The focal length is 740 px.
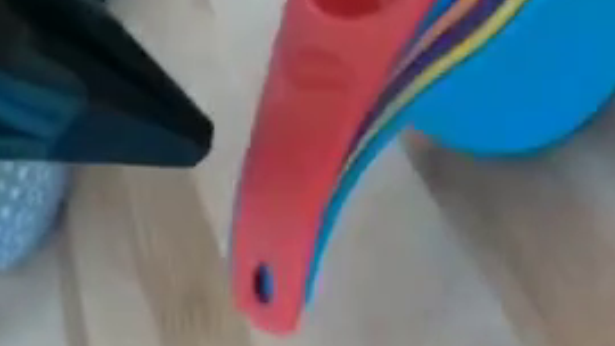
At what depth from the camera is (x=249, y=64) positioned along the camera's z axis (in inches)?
13.40

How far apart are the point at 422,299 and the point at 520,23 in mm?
92

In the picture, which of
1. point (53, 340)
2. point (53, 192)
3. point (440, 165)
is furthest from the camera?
point (53, 192)

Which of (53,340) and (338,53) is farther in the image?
(53,340)

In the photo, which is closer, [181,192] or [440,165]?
[440,165]

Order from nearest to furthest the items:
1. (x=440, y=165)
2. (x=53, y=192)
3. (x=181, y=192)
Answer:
1. (x=440, y=165)
2. (x=181, y=192)
3. (x=53, y=192)

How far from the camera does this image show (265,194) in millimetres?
183

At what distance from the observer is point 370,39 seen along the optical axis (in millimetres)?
167

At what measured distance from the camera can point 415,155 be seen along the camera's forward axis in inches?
9.59

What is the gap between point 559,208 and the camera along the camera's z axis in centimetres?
19.5

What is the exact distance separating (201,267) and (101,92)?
0.139m

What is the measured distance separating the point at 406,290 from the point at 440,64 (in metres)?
0.085

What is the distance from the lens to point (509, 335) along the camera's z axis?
19.1cm

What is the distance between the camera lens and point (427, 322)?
0.699 ft

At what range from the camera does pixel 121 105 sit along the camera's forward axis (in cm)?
18.5

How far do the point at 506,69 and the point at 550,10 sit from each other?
0.016 metres

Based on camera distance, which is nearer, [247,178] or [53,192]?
[247,178]

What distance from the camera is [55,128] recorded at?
183 mm

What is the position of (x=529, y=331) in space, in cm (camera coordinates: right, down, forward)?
(5.9, 4.2, 18.6)

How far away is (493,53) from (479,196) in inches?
2.55

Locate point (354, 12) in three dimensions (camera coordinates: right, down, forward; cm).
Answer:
(1.2, -3.7, 18.1)

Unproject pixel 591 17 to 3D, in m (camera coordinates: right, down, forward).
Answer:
(0.066, -0.036, 0.169)

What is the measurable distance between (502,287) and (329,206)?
0.060m
